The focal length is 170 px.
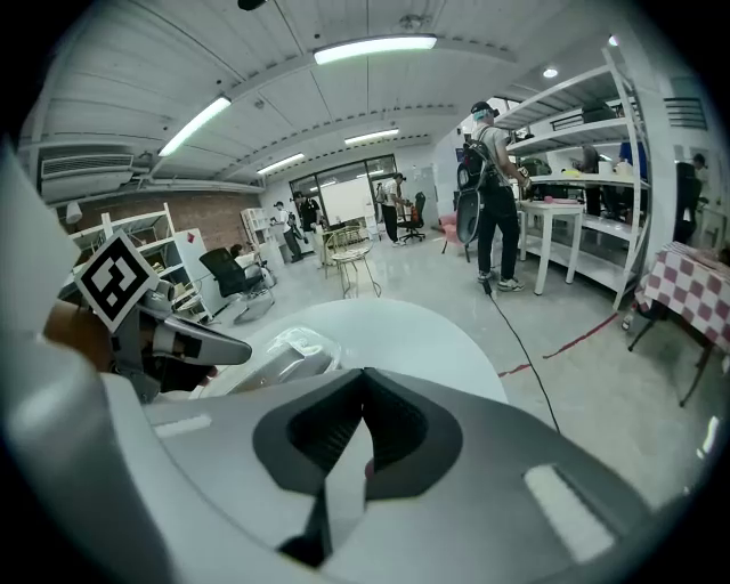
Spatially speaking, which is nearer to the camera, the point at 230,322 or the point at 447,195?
the point at 230,322

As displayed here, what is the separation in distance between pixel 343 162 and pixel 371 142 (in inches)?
37.09

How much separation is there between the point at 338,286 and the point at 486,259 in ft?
5.97

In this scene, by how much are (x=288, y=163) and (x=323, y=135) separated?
1.75m

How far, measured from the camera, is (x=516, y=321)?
3.340 ft

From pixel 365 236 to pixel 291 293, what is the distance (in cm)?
322.9

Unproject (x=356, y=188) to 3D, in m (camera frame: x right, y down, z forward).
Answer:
(-0.254, -2.575, 4.456)

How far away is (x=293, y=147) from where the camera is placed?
10.443 feet

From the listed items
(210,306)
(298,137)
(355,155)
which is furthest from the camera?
(355,155)

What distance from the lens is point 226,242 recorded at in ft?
11.21

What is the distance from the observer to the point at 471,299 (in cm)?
141.8

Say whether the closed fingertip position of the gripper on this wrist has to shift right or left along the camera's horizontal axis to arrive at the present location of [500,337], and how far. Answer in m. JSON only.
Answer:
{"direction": "right", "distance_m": 0.916}

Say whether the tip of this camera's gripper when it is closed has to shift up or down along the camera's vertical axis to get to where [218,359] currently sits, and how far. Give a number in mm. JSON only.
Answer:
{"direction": "down", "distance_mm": 22}

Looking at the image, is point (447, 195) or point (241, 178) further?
point (447, 195)

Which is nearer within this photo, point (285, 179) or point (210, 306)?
point (210, 306)

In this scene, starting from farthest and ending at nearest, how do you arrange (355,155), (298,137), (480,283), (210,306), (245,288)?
(355,155), (298,137), (210,306), (245,288), (480,283)

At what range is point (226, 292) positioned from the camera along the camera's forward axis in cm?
186.5

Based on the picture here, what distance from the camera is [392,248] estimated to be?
3608mm

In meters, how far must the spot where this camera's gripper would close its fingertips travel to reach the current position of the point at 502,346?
1.24

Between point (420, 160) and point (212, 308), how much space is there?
5.95 meters

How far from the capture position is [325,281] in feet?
8.88

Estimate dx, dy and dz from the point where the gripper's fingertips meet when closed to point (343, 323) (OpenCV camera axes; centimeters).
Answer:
(-4.0, 3.7, 25.9)

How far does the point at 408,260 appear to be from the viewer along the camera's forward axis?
2690 millimetres

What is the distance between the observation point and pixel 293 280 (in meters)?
3.19

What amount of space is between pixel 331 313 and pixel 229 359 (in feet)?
0.89

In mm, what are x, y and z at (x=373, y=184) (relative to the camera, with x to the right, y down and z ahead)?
(220, -2703, 4426)

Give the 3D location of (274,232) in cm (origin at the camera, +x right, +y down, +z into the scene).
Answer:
(-263.0, -142.8, 455.1)
